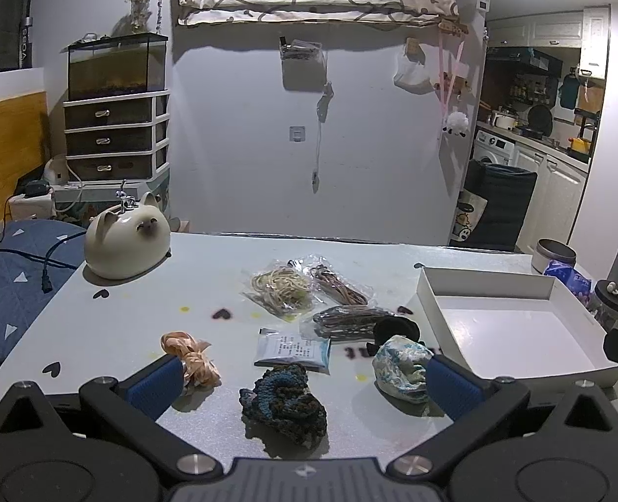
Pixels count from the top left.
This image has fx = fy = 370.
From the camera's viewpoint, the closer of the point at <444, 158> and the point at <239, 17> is the point at <239, 17>.
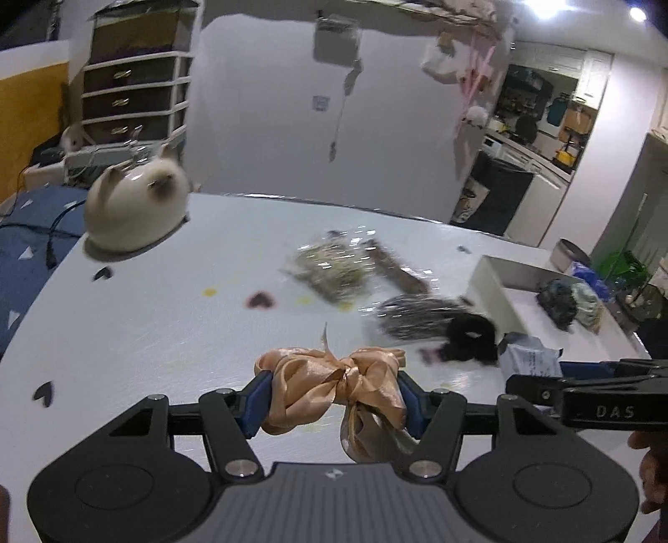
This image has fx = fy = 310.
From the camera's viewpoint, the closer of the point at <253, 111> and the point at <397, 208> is the point at <253, 111>.
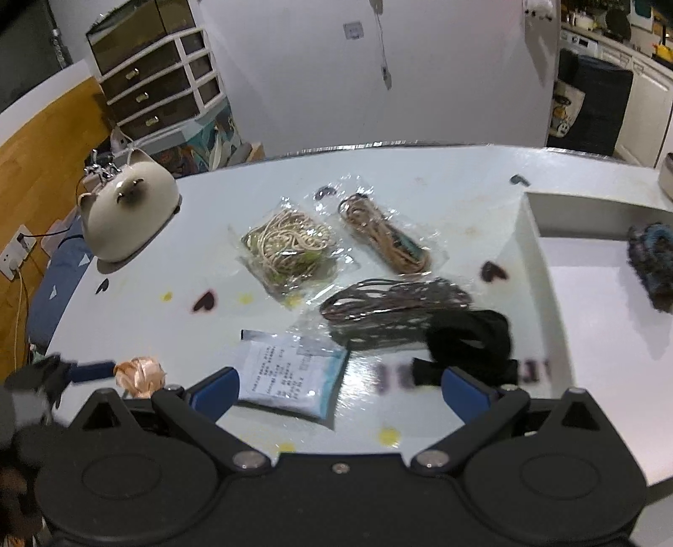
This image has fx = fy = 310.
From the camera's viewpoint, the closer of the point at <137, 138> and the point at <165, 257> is the point at <165, 257>.
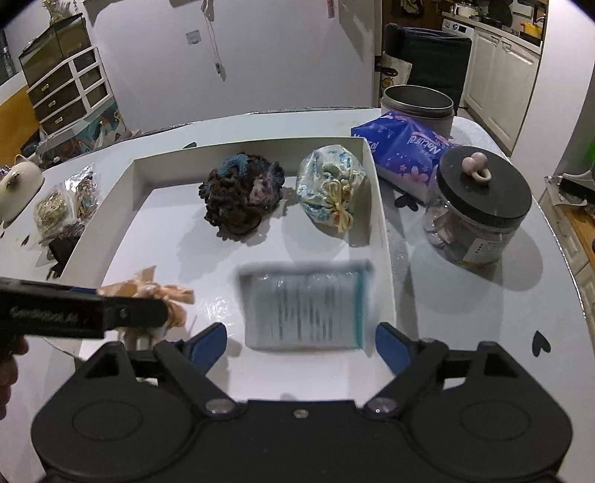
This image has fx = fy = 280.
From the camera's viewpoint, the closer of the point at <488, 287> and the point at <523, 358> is the point at <523, 358>.
